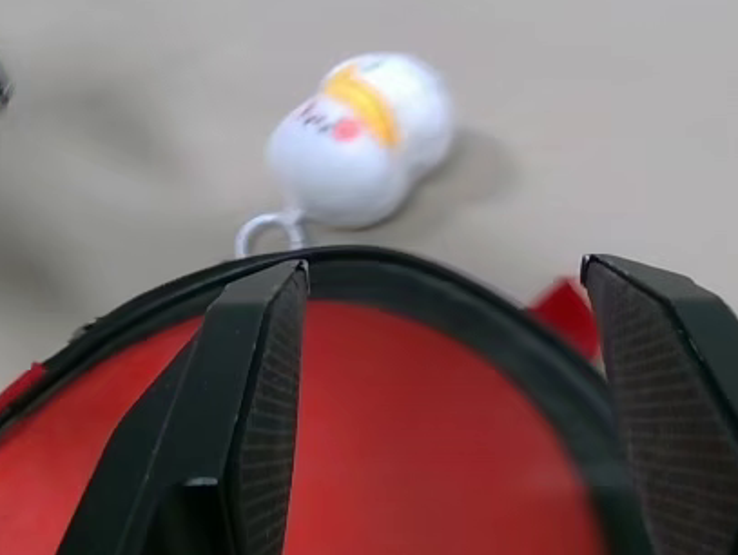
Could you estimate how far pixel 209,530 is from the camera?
about 65 mm
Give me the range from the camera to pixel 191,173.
about 273 mm
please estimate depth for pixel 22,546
about 169 mm
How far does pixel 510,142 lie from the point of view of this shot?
about 266 mm
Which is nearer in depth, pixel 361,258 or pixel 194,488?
pixel 194,488
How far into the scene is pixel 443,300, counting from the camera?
about 203 mm
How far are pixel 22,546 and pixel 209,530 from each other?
about 129 mm
